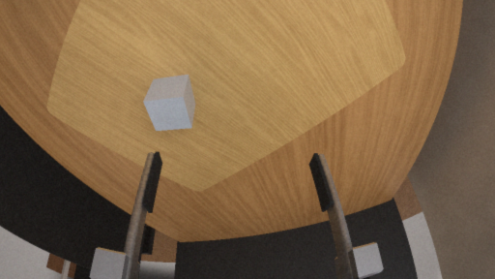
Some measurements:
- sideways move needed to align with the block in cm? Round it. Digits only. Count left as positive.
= 6
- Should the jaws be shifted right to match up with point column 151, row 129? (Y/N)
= N
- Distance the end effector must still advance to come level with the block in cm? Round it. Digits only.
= 8
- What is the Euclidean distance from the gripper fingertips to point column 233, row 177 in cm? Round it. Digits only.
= 24
